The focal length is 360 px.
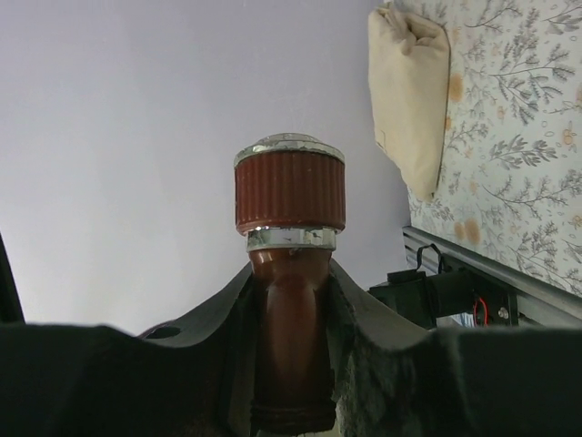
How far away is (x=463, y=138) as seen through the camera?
0.485 meters

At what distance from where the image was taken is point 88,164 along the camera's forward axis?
0.775 metres

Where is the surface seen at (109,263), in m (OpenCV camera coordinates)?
(-0.423, 0.094, 0.811)

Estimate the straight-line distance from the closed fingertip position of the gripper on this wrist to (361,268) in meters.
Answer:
0.710

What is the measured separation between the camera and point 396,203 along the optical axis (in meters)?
0.815

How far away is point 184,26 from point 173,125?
0.204 metres

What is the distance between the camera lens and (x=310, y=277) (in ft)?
0.369

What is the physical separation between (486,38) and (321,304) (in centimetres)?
43.3

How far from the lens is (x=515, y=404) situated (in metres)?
0.030

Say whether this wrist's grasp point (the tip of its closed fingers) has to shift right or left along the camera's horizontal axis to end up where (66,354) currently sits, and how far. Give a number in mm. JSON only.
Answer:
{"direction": "left", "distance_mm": 21}

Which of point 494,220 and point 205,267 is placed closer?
point 494,220

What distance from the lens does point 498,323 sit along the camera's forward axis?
456 mm

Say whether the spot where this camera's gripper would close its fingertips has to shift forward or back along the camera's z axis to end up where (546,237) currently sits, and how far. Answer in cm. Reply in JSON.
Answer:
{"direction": "forward", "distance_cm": 20.8}

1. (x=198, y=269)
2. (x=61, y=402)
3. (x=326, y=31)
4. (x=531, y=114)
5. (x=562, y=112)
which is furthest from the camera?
(x=198, y=269)

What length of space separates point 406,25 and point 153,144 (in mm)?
549

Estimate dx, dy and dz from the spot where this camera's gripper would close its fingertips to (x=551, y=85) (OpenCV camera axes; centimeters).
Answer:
(23.3, -14.3, 16.9)

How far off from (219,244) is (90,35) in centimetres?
51.4

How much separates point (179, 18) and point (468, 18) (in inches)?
22.73

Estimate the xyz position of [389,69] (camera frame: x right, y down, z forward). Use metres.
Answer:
(0.140, -0.225, 0.521)

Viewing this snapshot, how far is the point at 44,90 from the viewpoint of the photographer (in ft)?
2.451

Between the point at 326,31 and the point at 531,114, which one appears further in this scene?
the point at 326,31

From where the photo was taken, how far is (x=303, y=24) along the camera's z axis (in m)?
0.748

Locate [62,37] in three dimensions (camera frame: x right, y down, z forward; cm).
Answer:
(-48.3, -38.5, 73.3)

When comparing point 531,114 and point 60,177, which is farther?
point 60,177

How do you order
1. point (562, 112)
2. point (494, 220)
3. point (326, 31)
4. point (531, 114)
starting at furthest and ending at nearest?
point (326, 31) → point (494, 220) → point (531, 114) → point (562, 112)

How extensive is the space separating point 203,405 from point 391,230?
80.9 cm

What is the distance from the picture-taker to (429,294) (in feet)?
1.643
